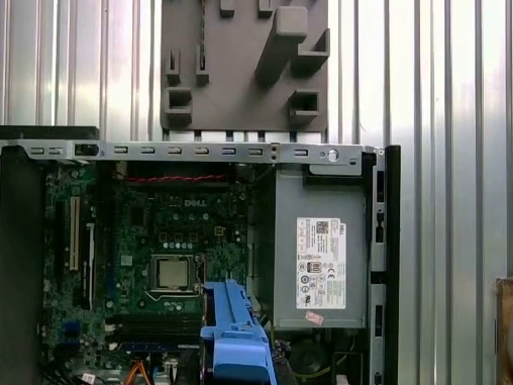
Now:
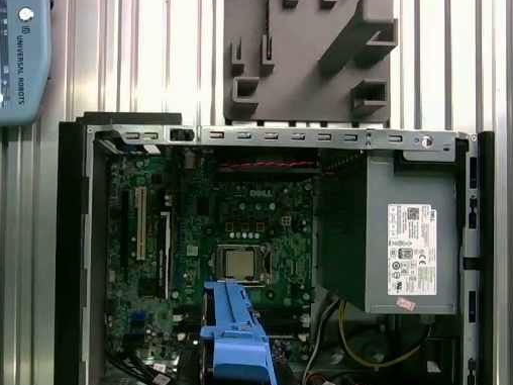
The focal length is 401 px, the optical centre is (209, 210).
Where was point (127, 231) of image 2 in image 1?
[62, 241]
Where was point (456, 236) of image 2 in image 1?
[366, 250]
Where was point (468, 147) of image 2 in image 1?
[375, 160]
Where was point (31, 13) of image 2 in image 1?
out of view
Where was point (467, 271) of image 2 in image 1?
[373, 285]
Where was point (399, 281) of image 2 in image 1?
[307, 295]
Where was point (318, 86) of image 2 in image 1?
[256, 95]
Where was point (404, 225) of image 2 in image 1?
[313, 239]
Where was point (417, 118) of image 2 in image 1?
[355, 127]
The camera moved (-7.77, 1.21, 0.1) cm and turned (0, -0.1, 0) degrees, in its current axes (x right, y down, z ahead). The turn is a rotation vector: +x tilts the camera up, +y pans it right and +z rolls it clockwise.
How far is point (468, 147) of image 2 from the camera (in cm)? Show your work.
In image 1: (375, 160)
Lens distortion: small
Without the rotation = (375, 160) rotated by (0, 0.1, 0) degrees = (376, 160)
Parallax in x = 376 - 468 = -92 px
Pixels from centre = 376 - 209 = 167 px
Depth = (focal length · move right - pixels from centre · move ahead) / parallax = (401 · (-7.77) - 167 · 0.1) / (-92) = (-3115.77 - 16.7) / (-92) = -3132.47 / (-92) = 34.0 cm
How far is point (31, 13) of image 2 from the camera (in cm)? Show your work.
In image 1: out of view, so can't triangulate
Estimated depth ≈ 45.4 cm
